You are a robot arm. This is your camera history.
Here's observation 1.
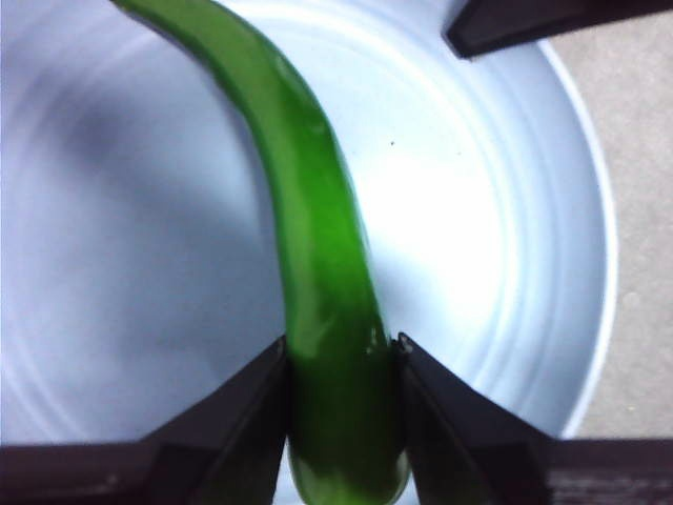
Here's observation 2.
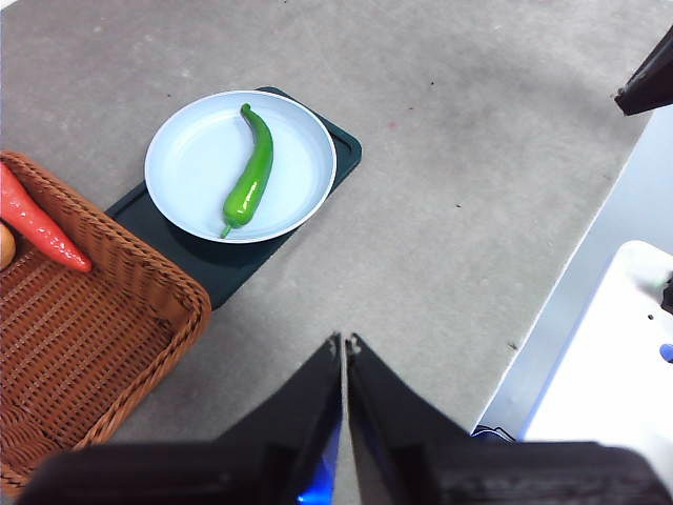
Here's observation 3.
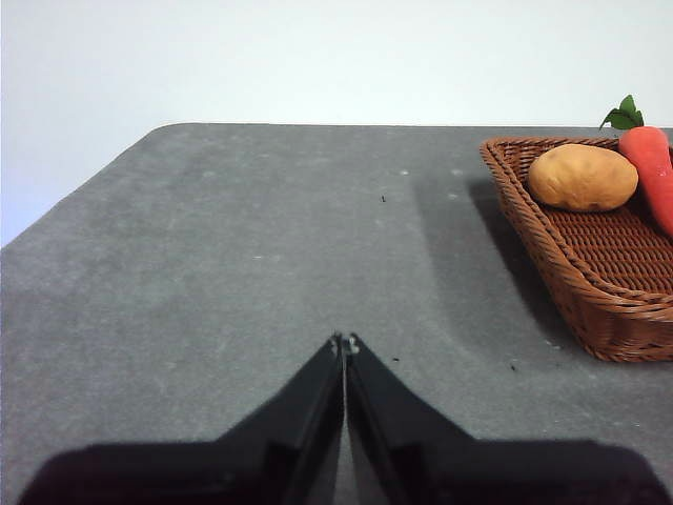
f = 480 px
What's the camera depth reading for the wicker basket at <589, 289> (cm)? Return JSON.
{"answer_cm": 26.3}

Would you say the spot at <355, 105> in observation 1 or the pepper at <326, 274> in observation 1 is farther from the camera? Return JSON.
{"answer": "spot at <355, 105> in observation 1"}

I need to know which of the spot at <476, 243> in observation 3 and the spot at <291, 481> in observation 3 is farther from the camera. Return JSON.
{"answer": "spot at <476, 243> in observation 3"}

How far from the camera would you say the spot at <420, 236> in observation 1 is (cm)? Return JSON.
{"answer_cm": 19.5}

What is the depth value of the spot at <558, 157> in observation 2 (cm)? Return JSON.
{"answer_cm": 56.5}

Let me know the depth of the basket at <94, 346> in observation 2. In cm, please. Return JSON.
{"answer_cm": 43.0}

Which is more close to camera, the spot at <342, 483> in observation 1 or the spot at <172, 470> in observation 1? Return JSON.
{"answer": "spot at <172, 470> in observation 1"}

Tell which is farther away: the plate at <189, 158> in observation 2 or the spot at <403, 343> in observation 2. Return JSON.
{"answer": "plate at <189, 158> in observation 2"}

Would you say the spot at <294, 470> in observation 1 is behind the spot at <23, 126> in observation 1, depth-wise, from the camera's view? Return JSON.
{"answer": false}

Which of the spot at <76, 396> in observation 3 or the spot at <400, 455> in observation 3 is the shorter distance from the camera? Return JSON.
{"answer": "spot at <400, 455> in observation 3"}

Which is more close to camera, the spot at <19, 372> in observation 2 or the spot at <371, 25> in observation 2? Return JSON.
{"answer": "spot at <19, 372> in observation 2"}

